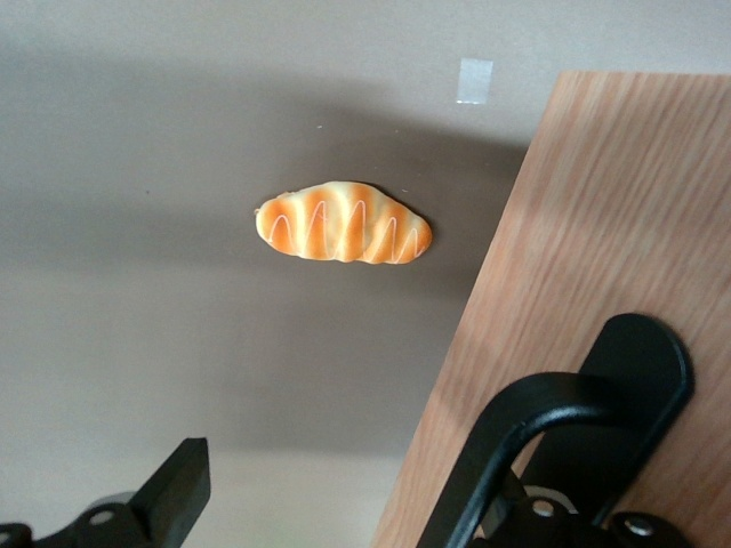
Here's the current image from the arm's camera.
Measure the panel @ (594, 227) to pixel (430, 521), straight line. I need it in millimeters. Answer in a sentence.
Answer: It's about 101 mm.
Tell me how far it is between the orange striped bread-shaped toy @ (343, 223) and pixel (93, 228). I need it in millimeters. Answer in a sentence.
Answer: It's about 192 mm.
Estimate the true distance between pixel (312, 517) and pixel (537, 152). I need it in millimeters. Answer in a sentence.
Answer: It's about 486 mm.
The orange striped bread-shaped toy @ (343, 223) nearer to the lens than the panel @ (594, 227)?
Answer: no
From this vantage point, how far off is pixel (430, 521)? I need it in millimeters. Tell me briefly.
Answer: 133 mm from the camera.
